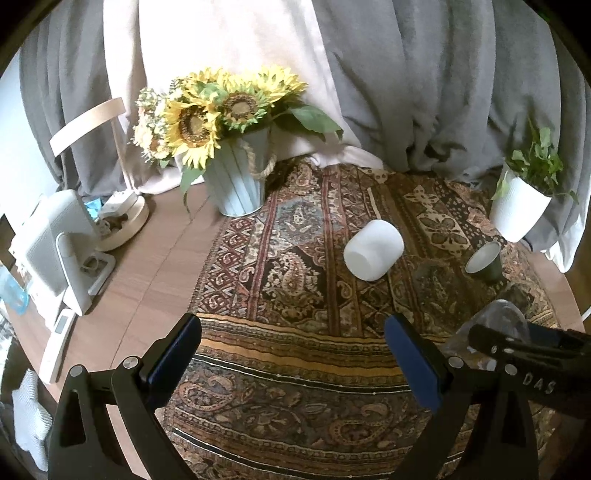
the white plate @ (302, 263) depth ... no white plate visible
white cup pixel ... (373, 249)
woven paisley cloth position in the image ... (296, 281)
3D dist the surface at (318, 229) to the smooth wood-grain desk @ (148, 259) ... 314 mm
camera-to-surface at (314, 64) distance ... 316 mm
